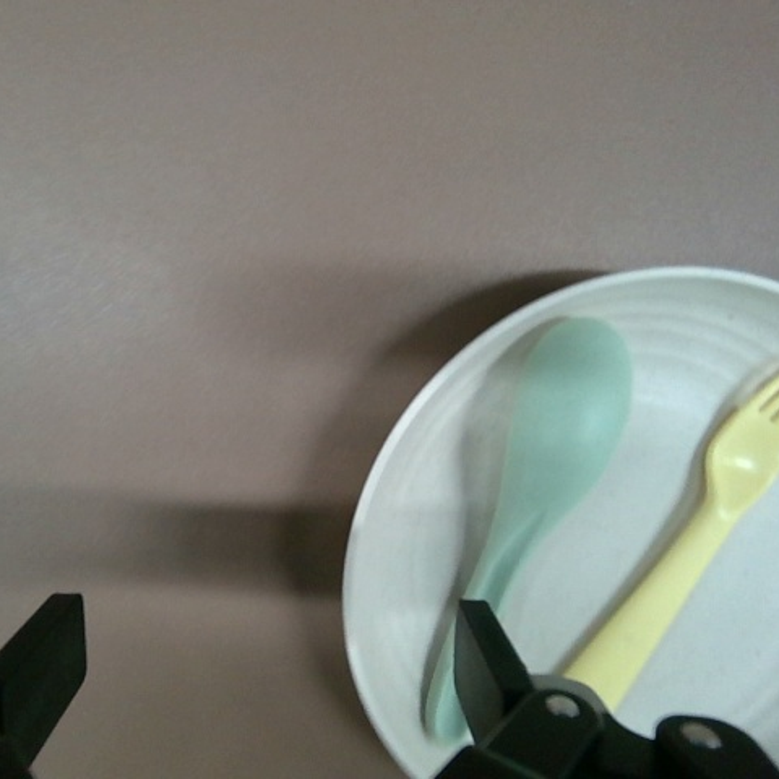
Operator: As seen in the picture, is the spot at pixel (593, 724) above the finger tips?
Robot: no
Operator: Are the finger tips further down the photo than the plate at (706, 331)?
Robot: yes
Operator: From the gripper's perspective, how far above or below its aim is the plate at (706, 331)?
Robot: 0.080m up
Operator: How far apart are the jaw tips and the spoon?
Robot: 0.119m
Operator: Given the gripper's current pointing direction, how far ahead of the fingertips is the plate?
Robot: 0.053m
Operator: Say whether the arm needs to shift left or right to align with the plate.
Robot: right
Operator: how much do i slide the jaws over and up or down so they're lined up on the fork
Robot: 0.162m to the right, then 0.041m up
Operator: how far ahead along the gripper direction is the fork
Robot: 0.053m
